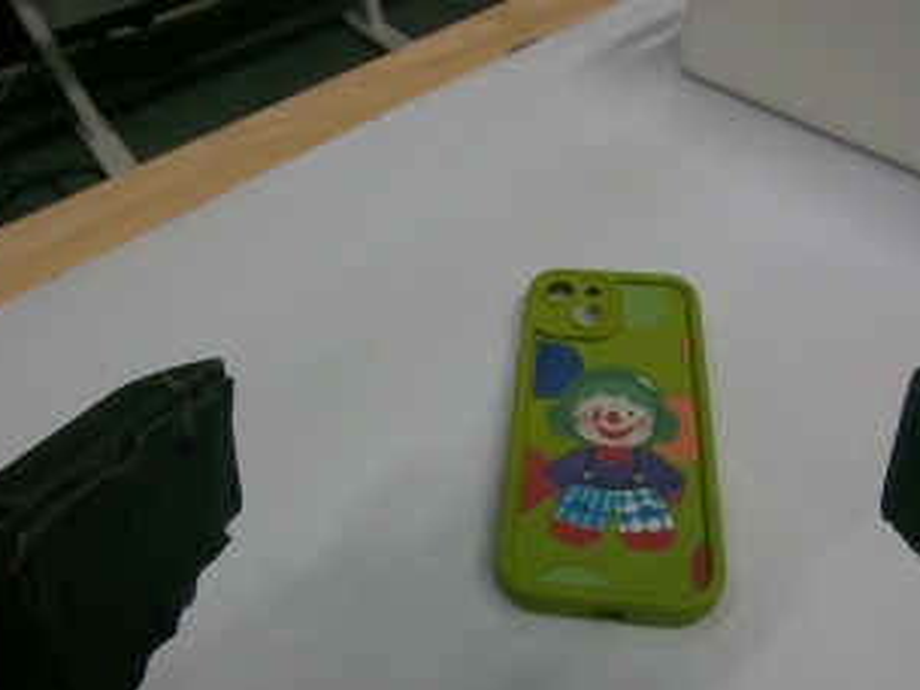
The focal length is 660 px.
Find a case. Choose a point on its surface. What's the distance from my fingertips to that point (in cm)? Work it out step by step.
Where the fingertips would meet: pixel (555, 408), depth ≈ 11.4 cm
Case: pixel (612, 522), depth ≈ 22.5 cm
Ahead = object depth - fingertip depth = 22.5 - 11.4 = 11.1 cm
Right of the fingertips ≈ 2.9 cm
Down from the fingertips ≈ 4.7 cm
Straight-line distance = √(ahead² + right² + down²) = √(11.1² + 2.9² + 4.7²) = 12.4 cm
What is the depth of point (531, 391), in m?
0.261
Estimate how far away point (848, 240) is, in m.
0.321
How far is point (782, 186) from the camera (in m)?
0.348
